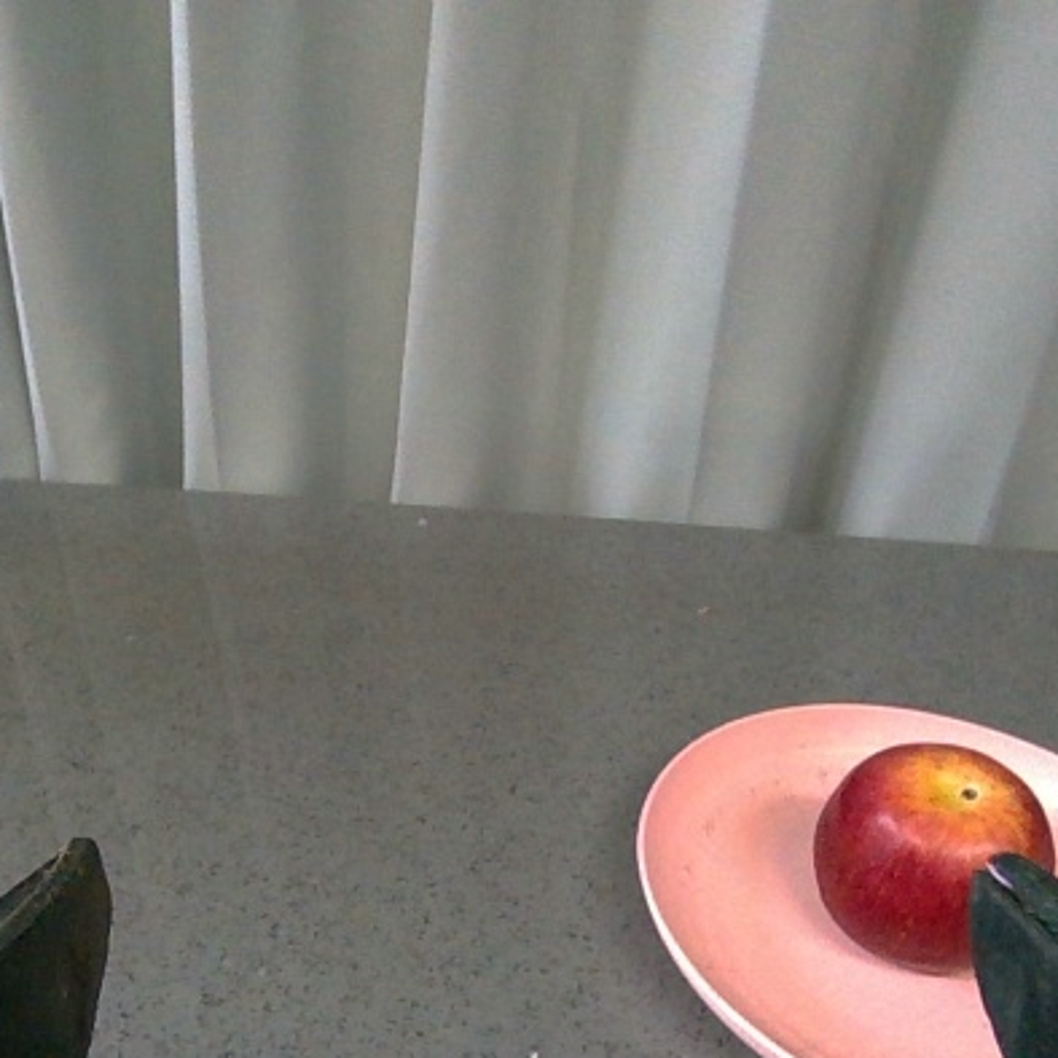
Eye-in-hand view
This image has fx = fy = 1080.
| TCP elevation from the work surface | 237 millimetres |
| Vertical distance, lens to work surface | 308 millimetres |
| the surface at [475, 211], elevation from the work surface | 201 millimetres |
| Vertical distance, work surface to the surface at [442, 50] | 287 millimetres |
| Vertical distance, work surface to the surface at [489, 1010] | 0 millimetres |
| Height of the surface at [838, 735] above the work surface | 19 millimetres |
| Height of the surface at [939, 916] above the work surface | 45 millimetres |
